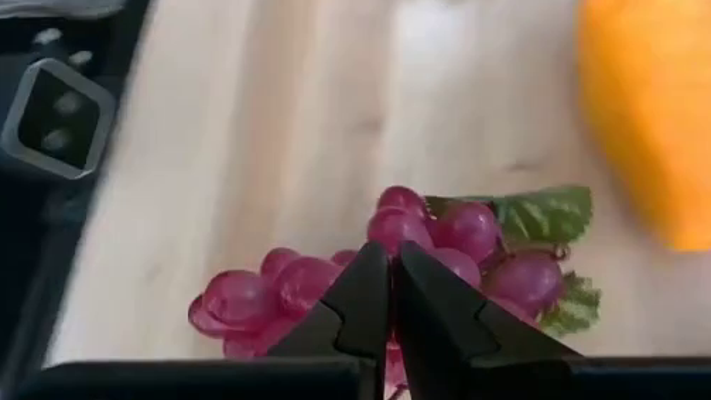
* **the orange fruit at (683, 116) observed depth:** 6 in
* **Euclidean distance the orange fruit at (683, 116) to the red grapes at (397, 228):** 4 in
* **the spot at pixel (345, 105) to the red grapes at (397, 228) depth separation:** 3 in
